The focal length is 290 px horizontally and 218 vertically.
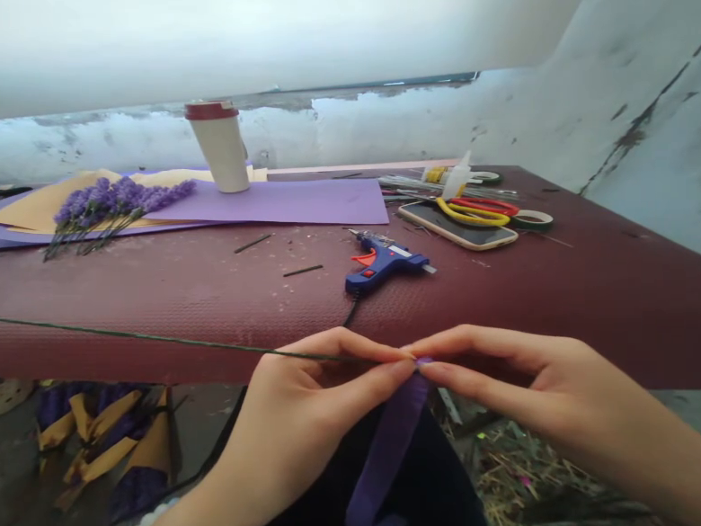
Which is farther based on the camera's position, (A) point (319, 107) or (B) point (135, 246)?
(A) point (319, 107)

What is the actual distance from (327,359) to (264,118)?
28.92 inches

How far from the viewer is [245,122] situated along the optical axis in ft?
2.086

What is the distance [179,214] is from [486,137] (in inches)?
30.62

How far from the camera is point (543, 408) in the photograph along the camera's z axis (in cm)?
14.0

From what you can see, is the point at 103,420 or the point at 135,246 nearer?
the point at 135,246

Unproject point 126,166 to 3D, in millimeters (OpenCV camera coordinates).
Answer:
(-595, -344, 671)

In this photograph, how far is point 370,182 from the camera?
58.5 centimetres

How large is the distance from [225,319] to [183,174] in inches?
20.32

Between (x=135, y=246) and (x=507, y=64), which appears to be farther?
(x=507, y=64)

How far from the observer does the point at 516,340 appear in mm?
161

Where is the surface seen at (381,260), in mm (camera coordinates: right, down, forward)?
(33, -4, 336)

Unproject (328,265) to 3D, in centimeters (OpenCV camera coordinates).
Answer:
(-2.8, 0.4, 35.2)

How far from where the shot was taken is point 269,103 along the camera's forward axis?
0.617 metres

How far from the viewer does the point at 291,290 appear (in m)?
0.310

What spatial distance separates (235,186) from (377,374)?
0.520 metres

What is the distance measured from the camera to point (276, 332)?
0.264m

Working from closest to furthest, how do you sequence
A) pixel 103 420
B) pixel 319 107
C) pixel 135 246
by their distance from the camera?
1. pixel 135 246
2. pixel 319 107
3. pixel 103 420

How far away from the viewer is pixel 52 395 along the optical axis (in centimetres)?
83.3

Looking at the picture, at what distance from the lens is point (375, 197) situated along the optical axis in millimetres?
518

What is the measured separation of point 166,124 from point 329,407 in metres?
0.818

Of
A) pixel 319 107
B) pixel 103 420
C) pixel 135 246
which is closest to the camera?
pixel 135 246

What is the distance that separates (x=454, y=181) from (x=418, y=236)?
16.7cm
